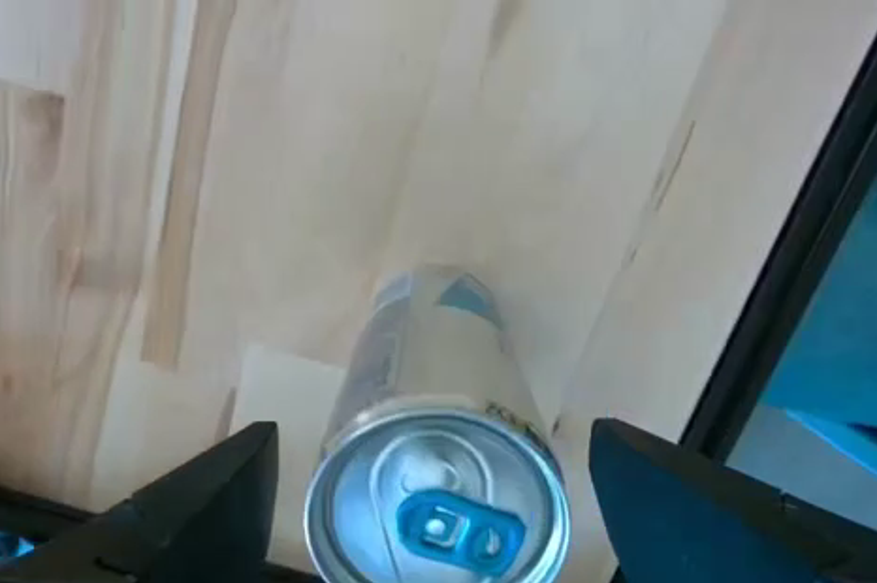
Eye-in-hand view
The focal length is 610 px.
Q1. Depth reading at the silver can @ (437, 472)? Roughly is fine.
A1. Approx. 0.11 m.

